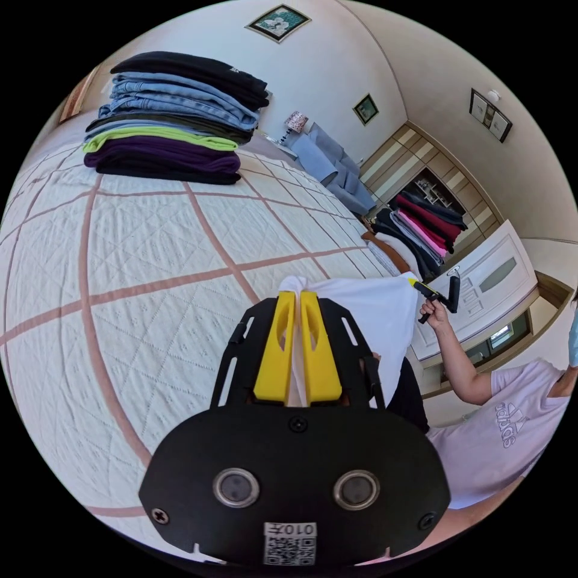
Check: point (339, 155) nearer than 4500 millimetres to camera?
yes
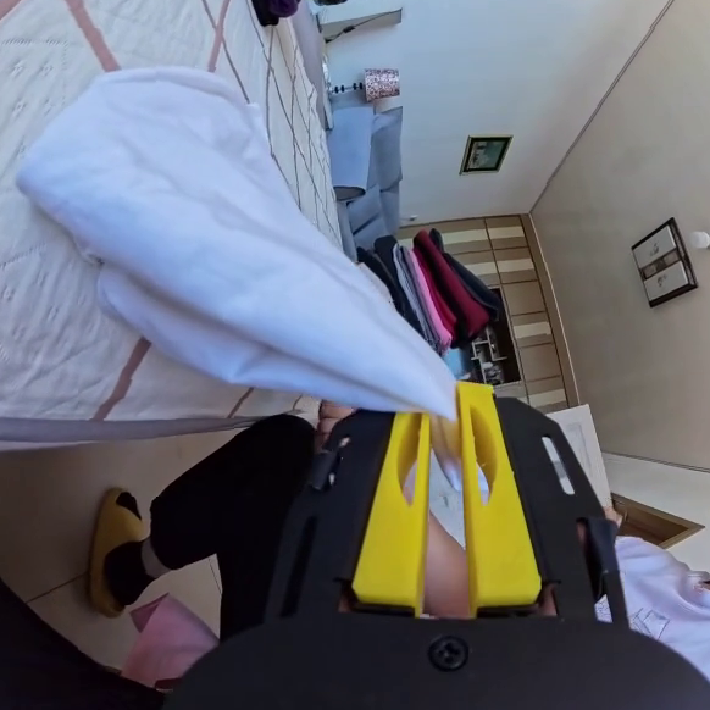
Check: point (538, 323) nearer than 3000 millimetres to camera?
no
